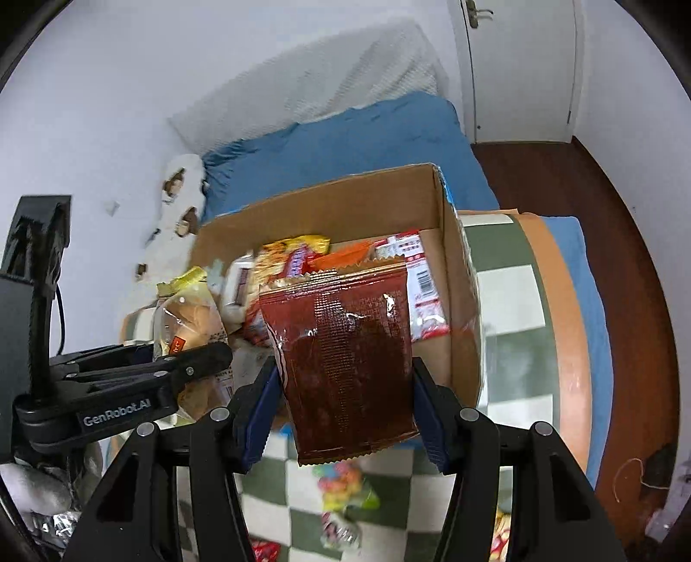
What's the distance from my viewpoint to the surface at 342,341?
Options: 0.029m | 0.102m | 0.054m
0.102m
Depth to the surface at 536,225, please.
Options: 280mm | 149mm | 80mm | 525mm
280mm
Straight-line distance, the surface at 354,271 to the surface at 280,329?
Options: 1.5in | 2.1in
1.5in
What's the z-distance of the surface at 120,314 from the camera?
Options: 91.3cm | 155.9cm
91.3cm
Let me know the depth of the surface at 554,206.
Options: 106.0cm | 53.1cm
106.0cm
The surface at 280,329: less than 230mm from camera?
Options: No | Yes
Yes
